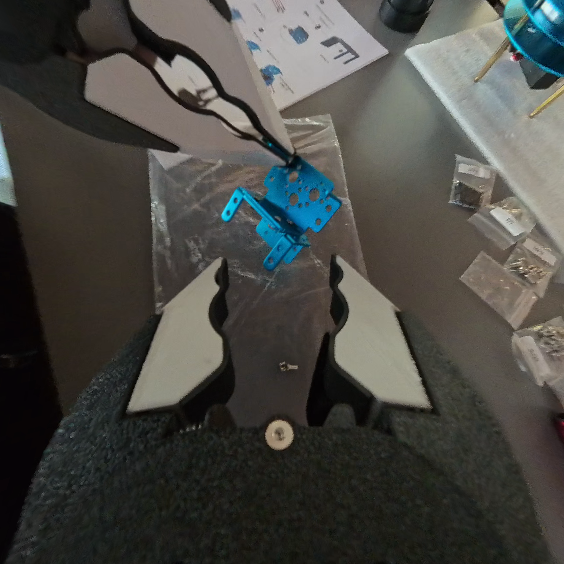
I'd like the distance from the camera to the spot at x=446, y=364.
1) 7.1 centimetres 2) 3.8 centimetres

1

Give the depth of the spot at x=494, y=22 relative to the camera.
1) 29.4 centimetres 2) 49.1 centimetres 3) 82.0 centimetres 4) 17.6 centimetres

1

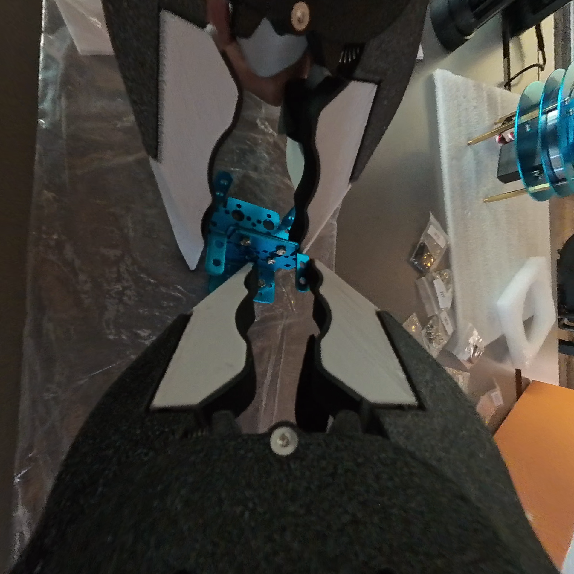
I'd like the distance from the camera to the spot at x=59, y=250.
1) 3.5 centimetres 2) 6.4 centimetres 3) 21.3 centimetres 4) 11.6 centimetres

4

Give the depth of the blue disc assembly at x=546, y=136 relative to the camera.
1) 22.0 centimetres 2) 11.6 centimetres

1

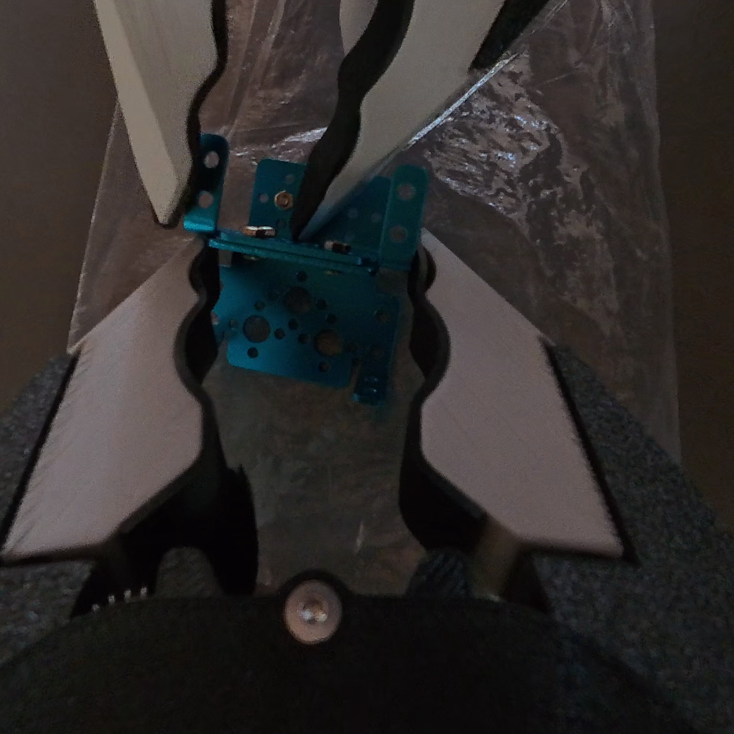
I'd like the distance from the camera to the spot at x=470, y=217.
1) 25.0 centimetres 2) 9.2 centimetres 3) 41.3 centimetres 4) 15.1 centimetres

4

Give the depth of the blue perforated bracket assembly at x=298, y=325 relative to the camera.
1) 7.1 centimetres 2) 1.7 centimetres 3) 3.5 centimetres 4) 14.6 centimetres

4

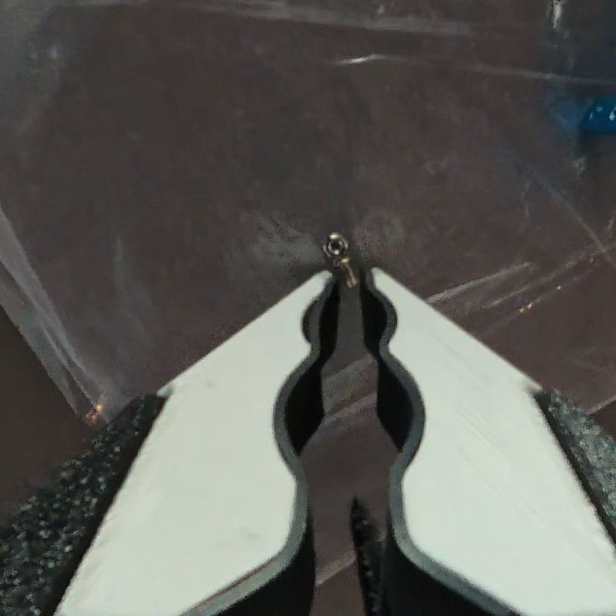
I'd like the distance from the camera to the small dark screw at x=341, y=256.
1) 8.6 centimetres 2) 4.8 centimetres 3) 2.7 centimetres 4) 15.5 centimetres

4

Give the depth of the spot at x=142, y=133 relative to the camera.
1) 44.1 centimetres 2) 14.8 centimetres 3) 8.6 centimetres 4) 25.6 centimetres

2

